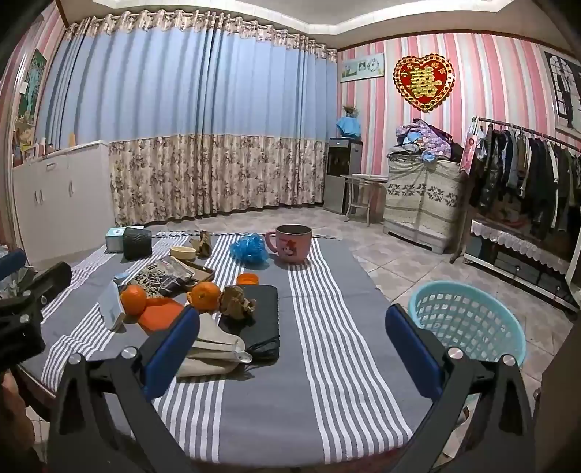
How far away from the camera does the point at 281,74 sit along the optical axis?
2.377 metres

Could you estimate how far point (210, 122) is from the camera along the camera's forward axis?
215.7 cm

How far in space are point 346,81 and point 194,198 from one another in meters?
2.735

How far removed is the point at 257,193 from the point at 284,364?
8.875 feet

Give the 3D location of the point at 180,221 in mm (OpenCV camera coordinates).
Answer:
(-1241, -172, 2332)

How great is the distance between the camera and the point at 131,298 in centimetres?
25.9

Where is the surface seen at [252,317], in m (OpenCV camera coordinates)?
(-0.051, 0.108, 0.285)

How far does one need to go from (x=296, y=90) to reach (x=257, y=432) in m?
3.229

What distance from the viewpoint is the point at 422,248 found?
1911mm

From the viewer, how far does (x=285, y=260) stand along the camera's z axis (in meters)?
0.478

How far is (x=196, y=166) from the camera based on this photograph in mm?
2239

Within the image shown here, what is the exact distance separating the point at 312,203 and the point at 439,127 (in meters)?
2.049

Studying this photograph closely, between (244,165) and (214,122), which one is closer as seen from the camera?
(214,122)

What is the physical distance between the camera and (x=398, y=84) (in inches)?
83.72

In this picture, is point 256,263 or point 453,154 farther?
point 453,154

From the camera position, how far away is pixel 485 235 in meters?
1.428

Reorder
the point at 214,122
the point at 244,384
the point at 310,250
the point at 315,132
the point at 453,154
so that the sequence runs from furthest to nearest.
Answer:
the point at 315,132
the point at 214,122
the point at 453,154
the point at 310,250
the point at 244,384

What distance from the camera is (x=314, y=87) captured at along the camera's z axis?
2.681 metres

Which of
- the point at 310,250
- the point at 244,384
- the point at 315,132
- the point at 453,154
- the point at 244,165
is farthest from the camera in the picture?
the point at 315,132

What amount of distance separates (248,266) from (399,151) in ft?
6.909

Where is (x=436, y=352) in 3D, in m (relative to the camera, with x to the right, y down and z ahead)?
(0.053, 0.041, 0.060)

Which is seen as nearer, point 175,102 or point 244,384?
point 244,384

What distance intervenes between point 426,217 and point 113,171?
3100 mm
